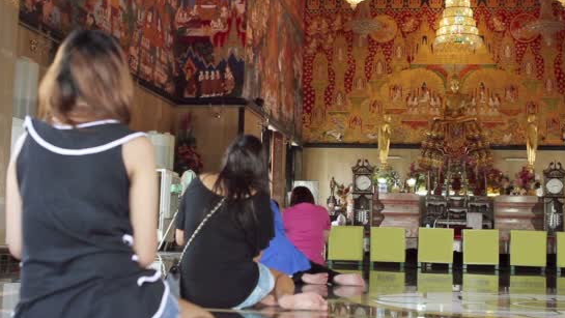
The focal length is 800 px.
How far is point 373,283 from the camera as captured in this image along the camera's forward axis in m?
8.40

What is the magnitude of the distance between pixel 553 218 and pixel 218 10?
24.1 ft

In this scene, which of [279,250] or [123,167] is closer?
[123,167]

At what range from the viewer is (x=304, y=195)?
24.4 ft

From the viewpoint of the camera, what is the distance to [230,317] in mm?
4297

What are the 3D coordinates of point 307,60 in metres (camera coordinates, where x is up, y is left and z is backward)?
(2.85, -0.72, -23.30)

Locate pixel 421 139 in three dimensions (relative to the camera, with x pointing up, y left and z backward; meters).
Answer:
(0.56, -3.92, -22.71)

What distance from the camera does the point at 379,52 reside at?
75.6 ft

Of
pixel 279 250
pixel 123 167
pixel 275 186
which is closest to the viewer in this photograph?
pixel 123 167

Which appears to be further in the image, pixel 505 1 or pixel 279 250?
pixel 505 1

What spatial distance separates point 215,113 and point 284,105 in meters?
4.65

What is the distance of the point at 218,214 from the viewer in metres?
3.98

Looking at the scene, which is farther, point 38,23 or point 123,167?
point 38,23

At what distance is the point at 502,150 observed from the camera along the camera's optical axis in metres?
22.4

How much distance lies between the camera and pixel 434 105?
22.8 metres

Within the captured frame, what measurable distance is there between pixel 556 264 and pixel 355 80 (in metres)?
11.3

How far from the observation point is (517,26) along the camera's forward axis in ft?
74.6

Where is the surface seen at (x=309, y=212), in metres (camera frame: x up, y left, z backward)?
(-0.51, -0.25, -7.55)

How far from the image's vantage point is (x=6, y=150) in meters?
8.83

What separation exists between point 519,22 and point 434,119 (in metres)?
5.31

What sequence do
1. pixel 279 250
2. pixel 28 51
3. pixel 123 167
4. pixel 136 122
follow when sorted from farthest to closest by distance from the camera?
1. pixel 136 122
2. pixel 28 51
3. pixel 279 250
4. pixel 123 167

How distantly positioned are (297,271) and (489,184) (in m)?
12.2

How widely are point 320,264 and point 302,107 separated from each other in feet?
50.7
